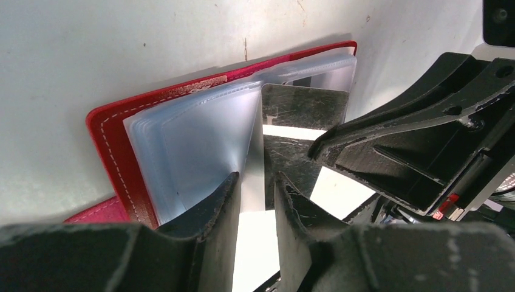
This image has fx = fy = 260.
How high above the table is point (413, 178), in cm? 6.9 cm
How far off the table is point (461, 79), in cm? 6.1 cm
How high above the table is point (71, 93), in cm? 0.0 cm
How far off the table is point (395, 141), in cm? 5.4 cm
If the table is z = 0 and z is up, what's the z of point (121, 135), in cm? 0.0 cm
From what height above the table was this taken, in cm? 9.9 cm
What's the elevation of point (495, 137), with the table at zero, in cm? 9.3 cm
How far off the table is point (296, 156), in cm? 1.7 cm
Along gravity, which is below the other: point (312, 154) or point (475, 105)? point (312, 154)
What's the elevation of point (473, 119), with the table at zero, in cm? 8.1 cm
